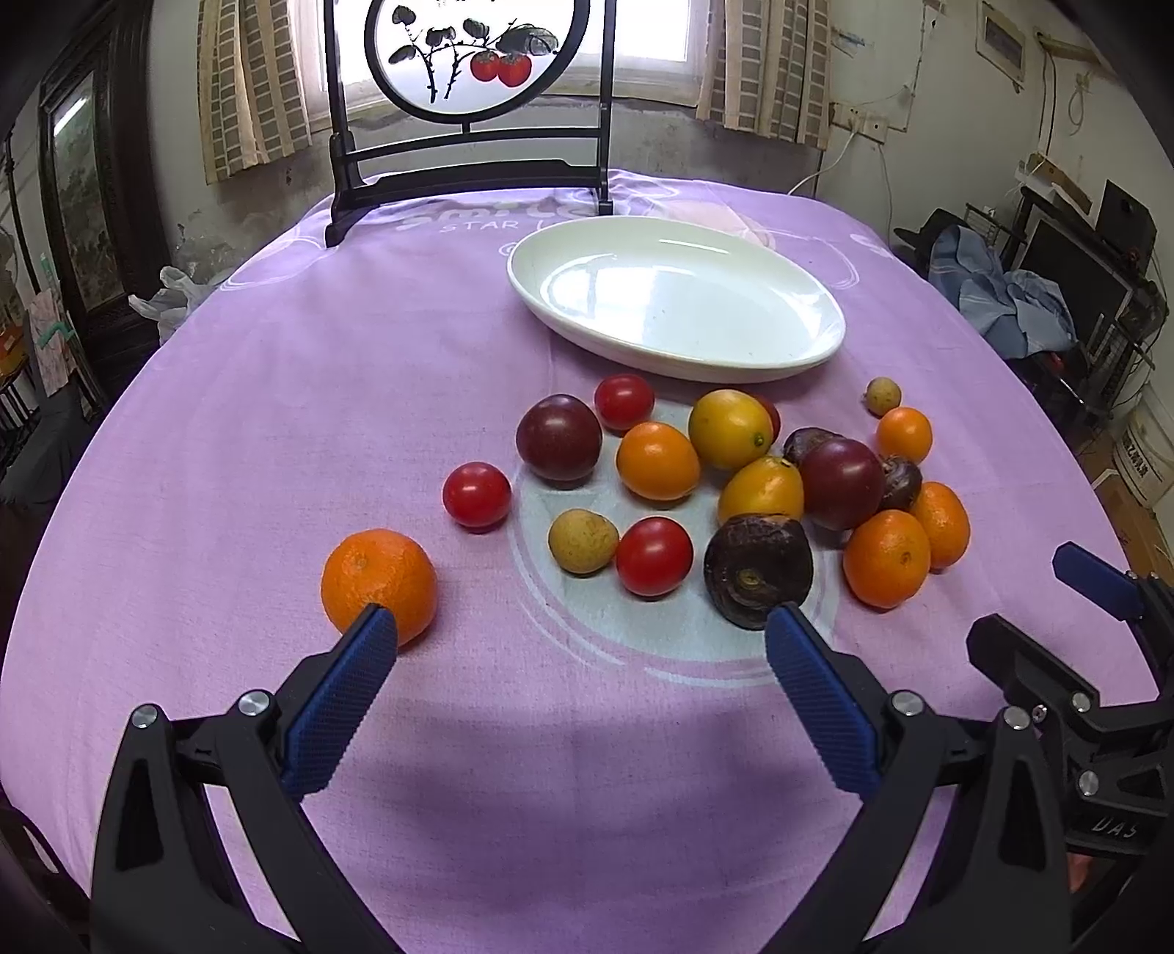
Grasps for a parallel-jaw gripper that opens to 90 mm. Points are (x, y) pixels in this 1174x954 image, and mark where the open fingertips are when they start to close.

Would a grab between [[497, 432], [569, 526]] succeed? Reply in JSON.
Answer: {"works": false, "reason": "slips"}

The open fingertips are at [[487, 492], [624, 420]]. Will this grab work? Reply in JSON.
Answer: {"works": false, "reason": "blocked"}

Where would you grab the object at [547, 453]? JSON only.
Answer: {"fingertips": [[517, 417], [591, 506]]}

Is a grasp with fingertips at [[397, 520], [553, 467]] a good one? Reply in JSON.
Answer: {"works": false, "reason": "blocked"}

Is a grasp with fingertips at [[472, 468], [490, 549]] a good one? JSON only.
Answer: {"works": true}

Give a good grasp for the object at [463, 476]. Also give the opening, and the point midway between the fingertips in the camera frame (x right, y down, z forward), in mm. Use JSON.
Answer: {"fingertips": [[463, 457], [502, 563]], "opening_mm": 61, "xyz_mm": [-44, 10, 194]}

